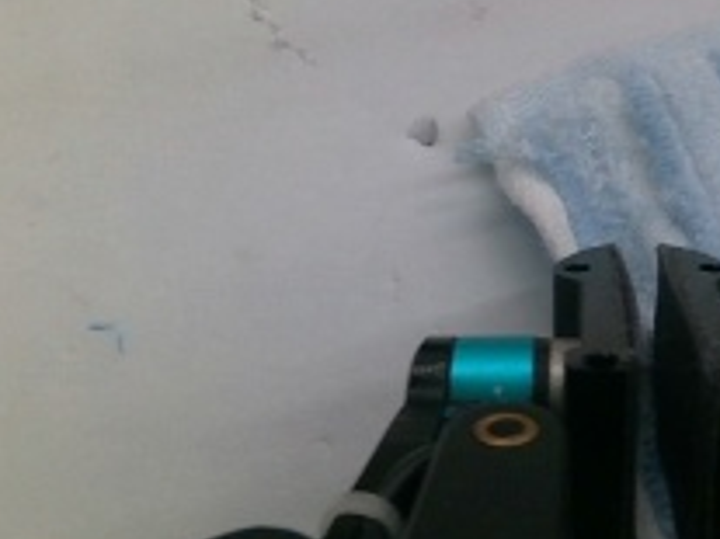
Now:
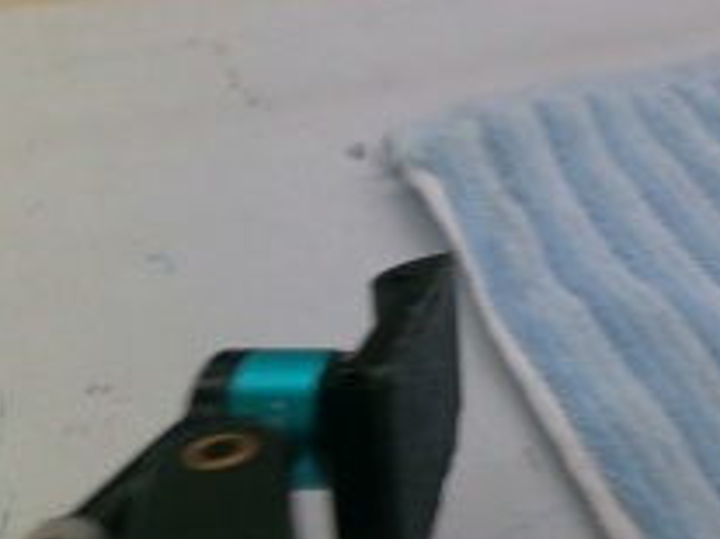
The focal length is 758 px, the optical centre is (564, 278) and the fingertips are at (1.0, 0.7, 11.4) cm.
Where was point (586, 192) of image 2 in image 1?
out of view
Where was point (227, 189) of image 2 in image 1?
[226, 200]
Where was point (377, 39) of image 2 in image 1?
out of view
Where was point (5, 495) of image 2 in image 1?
out of view
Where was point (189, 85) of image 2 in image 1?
[193, 16]
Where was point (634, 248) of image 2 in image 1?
out of view
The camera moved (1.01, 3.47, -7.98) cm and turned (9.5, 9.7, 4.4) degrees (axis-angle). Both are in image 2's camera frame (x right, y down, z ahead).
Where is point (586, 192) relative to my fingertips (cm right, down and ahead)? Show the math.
Same point in image 1: out of view, so can't triangulate
Depth ~ 21.5 cm
Right of the camera = (x - centre x) * depth / focal length = (586 - 564) * 21.5 / 758 = 0.6 cm
Down from the camera = (y - centre y) * depth / focal length = (192 - 278) * 21.5 / 758 = -2.4 cm
Offset = (right, down, depth) - fingertips = (0.6, -2.4, 21.5) - (1.0, 0.7, 11.4) = (-0.4, -3.1, 10.1) cm
Would the fingertips close on that exact spot? no
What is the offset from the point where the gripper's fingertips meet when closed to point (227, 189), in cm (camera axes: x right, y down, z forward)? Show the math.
Same point in image 1: (226, 200)
Lens distortion: small
Without the rotation = (226, 200) rotated by (-9.5, -9.7, -4.4) degrees = (57, 359)
Shift in x = 57 - 227 = -170 px
Pixels from centre = 57 - 564 = -507 px
Depth = (focal length * move right - pixels from centre * move ahead) / shift = (758 * 1.01 - (-507) * (-7.98)) / (-170) = (765.58 - 4045.86) / (-170) = -3280.28 / (-170) = 19.3 cm
Right of the camera = (x - centre x) * depth / focal length = (227 - 564) * 19.3 / 758 = -8.6 cm
Down from the camera = (y - centre y) * depth / focal length = (189 - 278) * 19.3 / 758 = -2.3 cm
Offset = (right, down, depth) - fingertips = (-8.6, -2.3, 19.3) - (1.0, 0.7, 11.4) = (-9.6, -3.0, 7.9) cm
Would the fingertips close on that exact spot? no
